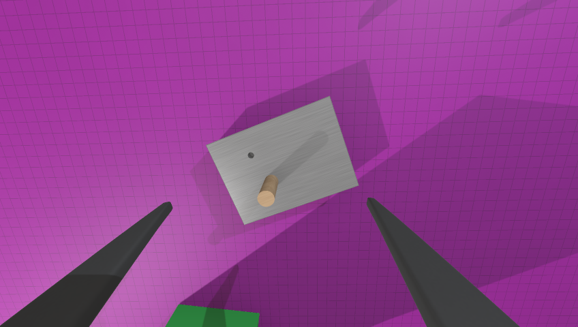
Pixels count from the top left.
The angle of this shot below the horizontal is 76°.
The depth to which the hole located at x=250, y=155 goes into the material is 0.8 centimetres.
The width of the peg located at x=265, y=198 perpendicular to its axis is 1.0 centimetres.
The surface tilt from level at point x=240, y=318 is 90°.
